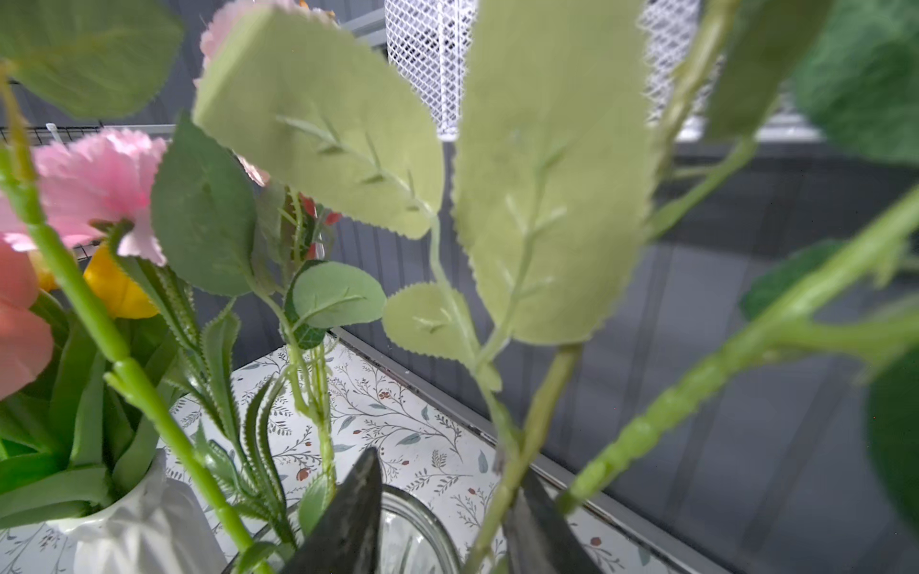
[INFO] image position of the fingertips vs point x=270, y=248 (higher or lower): Lower
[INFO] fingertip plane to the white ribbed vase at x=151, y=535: 4.6 centimeters
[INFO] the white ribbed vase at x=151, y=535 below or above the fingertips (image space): Below
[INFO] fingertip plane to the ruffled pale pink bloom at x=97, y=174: 3.1 centimeters
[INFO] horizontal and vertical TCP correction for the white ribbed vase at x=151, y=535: Left by 18.0 centimeters; down by 12.9 centimeters
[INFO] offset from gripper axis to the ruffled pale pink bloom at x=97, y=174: Left by 10.0 centimeters; up by 7.2 centimeters
